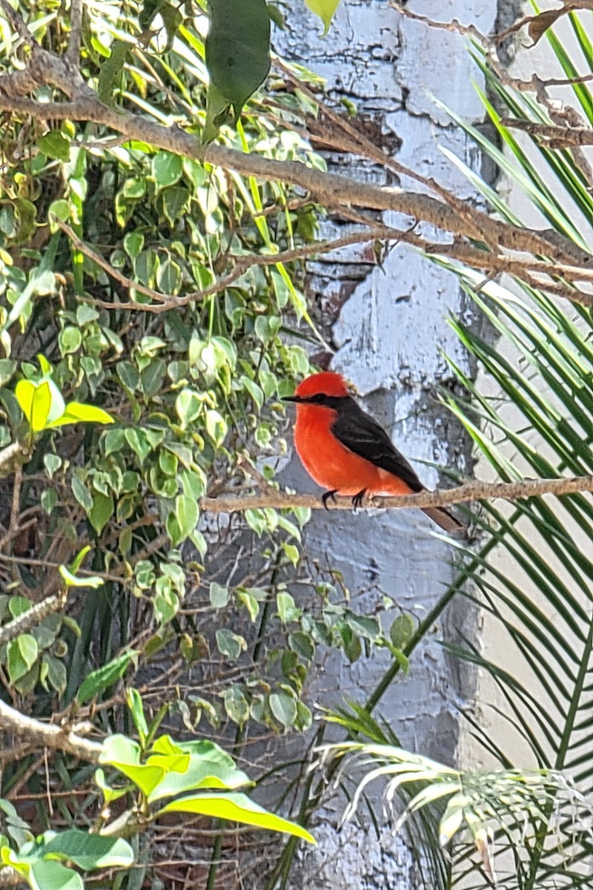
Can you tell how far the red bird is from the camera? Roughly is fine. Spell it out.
Ninety-nine centimetres

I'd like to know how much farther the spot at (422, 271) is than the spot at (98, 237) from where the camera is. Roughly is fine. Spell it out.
Fourteen centimetres

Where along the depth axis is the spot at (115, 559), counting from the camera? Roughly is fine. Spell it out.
Eighty-eight centimetres

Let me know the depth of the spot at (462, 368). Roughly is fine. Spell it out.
One hundred one centimetres

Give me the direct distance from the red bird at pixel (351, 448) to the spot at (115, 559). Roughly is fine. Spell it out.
Eighteen centimetres

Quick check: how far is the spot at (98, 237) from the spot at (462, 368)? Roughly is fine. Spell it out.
Twenty-five centimetres

